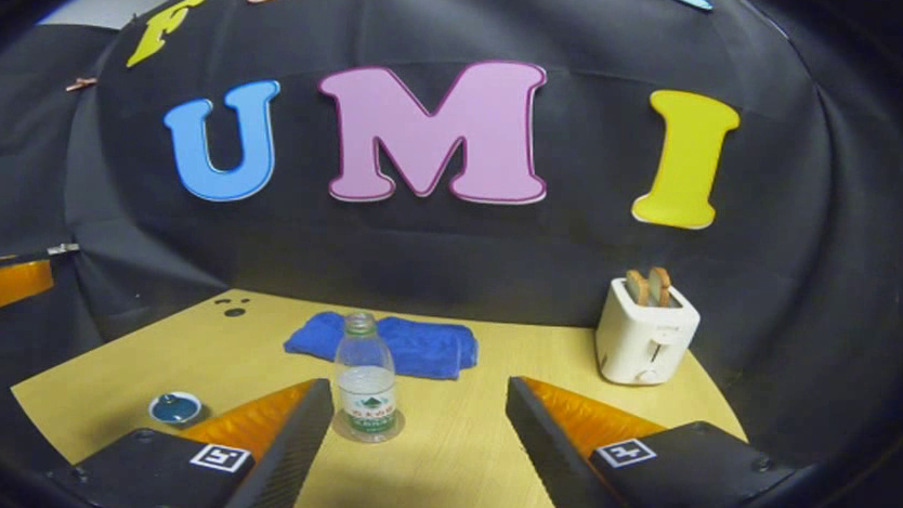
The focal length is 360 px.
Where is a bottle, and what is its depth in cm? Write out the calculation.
Location: (367, 418)
Edges: (336, 378), (394, 376)
Apparent span = sqrt((394 - 336)^2 + (378 - 376)^2) = 58 px
True span: about 6.5 cm
Distance from the camera = focal length * true span / apparent span = 360 * 6.5 / 58 = 40.3 cm
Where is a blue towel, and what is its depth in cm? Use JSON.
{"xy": [430, 346], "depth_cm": 66.4}
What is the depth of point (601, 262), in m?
0.60
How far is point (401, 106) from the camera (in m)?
0.55
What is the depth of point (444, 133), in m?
0.56
